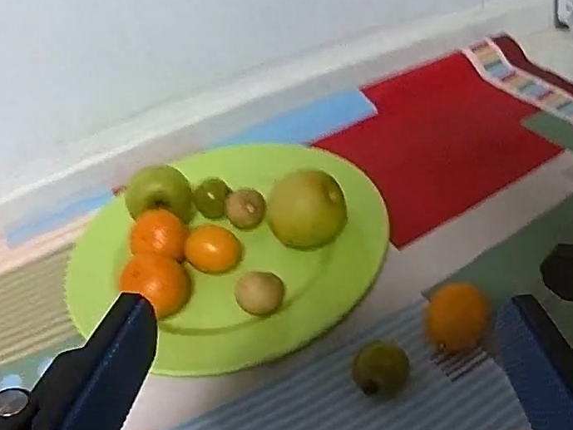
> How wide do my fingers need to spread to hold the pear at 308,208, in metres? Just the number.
0.051
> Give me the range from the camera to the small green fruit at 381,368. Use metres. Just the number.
0.225
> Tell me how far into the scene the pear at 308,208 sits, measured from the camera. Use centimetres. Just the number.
30.5
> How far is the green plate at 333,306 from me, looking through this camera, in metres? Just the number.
0.269
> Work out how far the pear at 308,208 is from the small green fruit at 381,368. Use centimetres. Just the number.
11.2
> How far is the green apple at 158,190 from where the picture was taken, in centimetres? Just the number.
33.9
